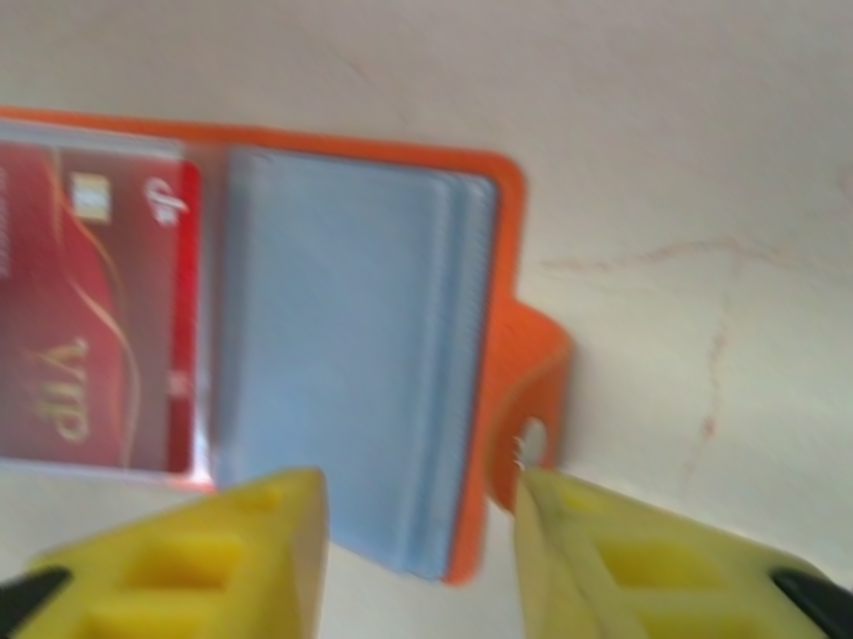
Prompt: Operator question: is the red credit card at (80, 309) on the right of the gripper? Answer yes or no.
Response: no

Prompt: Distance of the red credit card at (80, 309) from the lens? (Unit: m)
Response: roughly 0.163 m

